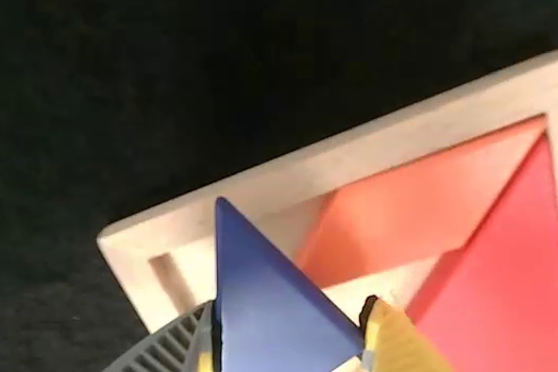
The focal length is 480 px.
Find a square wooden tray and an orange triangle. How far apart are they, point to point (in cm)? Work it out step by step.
Square wooden tray: at (348, 153), depth ≈ 11.2 cm
Orange triangle: at (401, 217), depth ≈ 12.0 cm
Difference in the image plane ≈ 2.1 cm
Depth difference = 12.0 - 11.2 = 0.8 cm
Distance = √(difference in the image plane² + depth difference²) = √(2.1² + 0.8²) = 2.2 cm
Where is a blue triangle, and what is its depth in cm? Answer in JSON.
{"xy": [263, 334], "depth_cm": 10.9}
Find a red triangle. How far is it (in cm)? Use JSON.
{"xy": [518, 302], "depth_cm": 12.9}
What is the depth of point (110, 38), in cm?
10.8
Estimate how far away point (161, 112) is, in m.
0.116
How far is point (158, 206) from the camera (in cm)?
12.5
